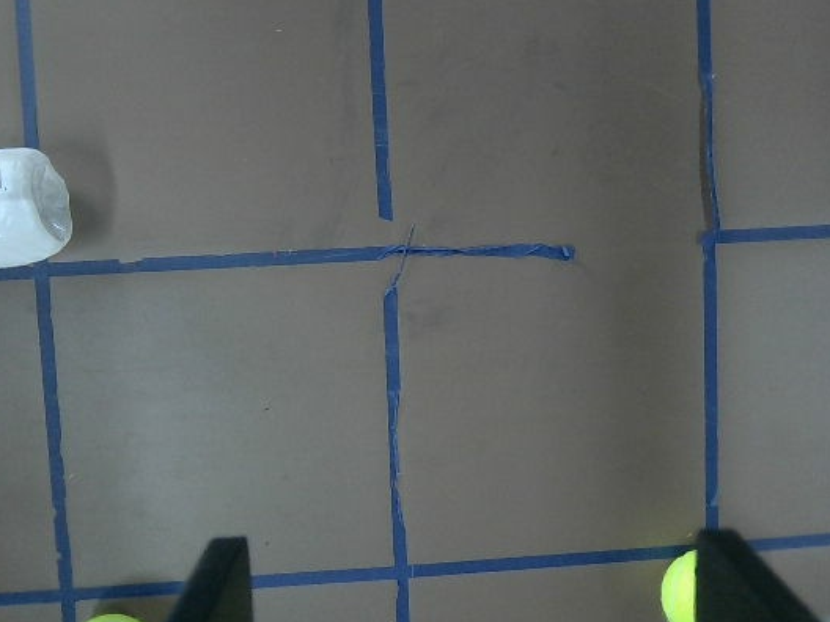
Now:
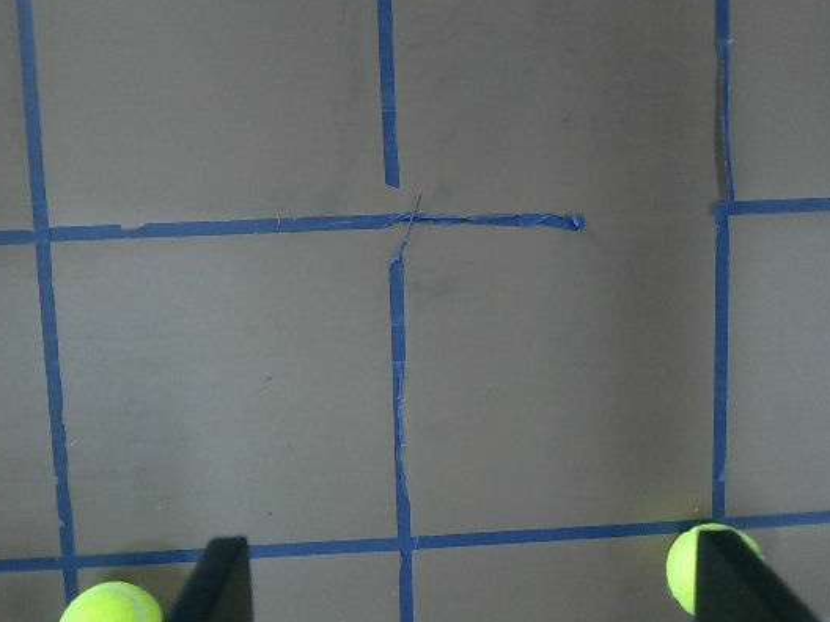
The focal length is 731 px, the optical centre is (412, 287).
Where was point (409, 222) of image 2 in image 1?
[403, 253]
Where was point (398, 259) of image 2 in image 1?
[392, 290]
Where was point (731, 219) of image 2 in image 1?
[718, 247]
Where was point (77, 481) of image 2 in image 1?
[76, 514]
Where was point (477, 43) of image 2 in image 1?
[467, 79]
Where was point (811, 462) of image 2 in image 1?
[802, 486]
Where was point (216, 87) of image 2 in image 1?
[212, 124]
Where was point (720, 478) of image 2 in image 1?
[713, 503]
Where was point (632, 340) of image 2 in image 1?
[623, 367]
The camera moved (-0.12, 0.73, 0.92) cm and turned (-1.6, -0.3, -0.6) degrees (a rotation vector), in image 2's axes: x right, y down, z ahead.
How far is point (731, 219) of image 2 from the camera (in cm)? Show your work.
Match in image 1: (718, 247)
Lens distortion: small
Corrected for the turn = (718, 247) rotated by (1.6, 0.3, 0.6) degrees = (724, 230)
Shift in y = 230 − 219 = 11 px
Pixels from centre = 230 − 287 = -57 px
Depth = (focal length × move down − pixels from centre × move ahead) ÷ shift = (731 × 0.73 − (-57) × 0.92) ÷ 11 = (533.63 − (-52.44)) ÷ 11 = 586.07 ÷ 11 = 53.3 cm
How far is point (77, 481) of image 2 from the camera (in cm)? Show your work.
Match in image 1: (76, 514)
Lens distortion: small
Corrected for the turn = (76, 514) rotated by (1.6, 0.3, 0.6) degrees = (81, 488)
Shift in y = 488 − 481 = 7 px, too small to triangulate
Estimated depth ≈ 52.5 cm
